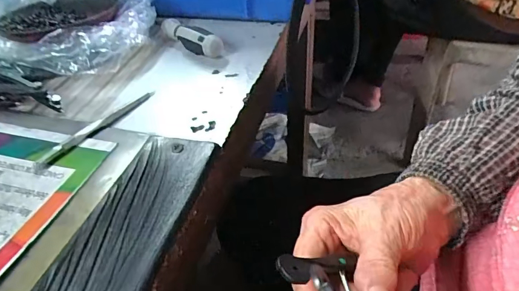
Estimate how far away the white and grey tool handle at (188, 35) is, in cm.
37.9
